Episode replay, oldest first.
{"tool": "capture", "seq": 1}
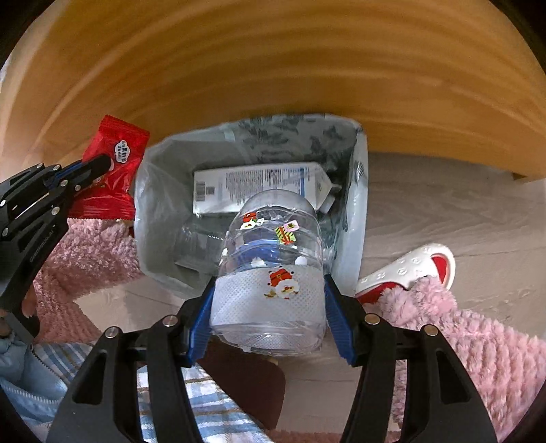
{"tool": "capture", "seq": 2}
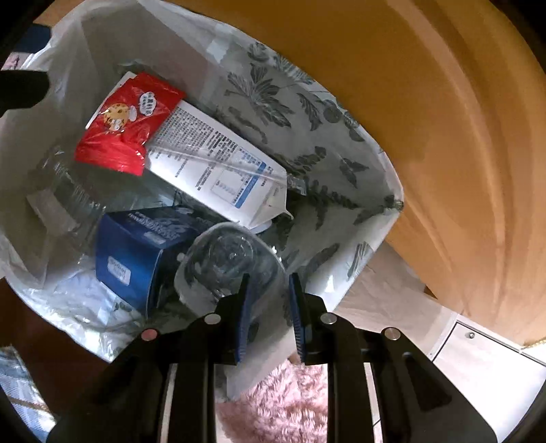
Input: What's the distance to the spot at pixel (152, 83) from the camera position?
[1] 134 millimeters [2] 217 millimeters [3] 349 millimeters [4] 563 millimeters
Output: [1] 134 millimeters
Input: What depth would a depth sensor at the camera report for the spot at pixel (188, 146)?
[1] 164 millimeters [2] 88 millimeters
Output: [1] 164 millimeters
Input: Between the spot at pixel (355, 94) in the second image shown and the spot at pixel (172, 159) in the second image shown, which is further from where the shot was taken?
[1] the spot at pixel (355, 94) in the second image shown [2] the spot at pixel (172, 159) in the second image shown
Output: [2] the spot at pixel (172, 159) in the second image shown
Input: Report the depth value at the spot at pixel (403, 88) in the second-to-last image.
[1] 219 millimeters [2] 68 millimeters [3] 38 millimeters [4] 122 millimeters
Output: [4] 122 millimeters
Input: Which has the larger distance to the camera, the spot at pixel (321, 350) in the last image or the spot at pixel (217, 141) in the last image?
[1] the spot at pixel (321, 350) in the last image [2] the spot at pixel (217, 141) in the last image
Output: [2] the spot at pixel (217, 141) in the last image
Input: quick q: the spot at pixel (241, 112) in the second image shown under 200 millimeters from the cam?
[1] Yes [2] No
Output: [1] Yes
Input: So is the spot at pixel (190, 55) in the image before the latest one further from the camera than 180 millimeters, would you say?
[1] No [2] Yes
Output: [1] No
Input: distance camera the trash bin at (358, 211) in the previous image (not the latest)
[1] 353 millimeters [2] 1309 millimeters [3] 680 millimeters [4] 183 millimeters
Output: [4] 183 millimeters
